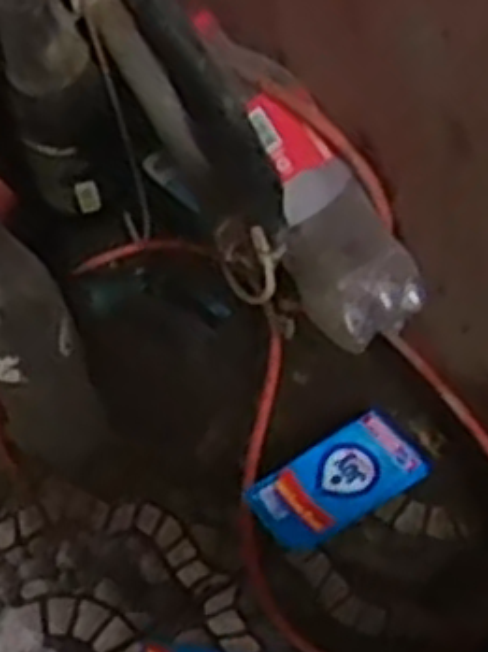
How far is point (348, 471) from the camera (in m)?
1.023
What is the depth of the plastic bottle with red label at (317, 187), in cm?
94.1
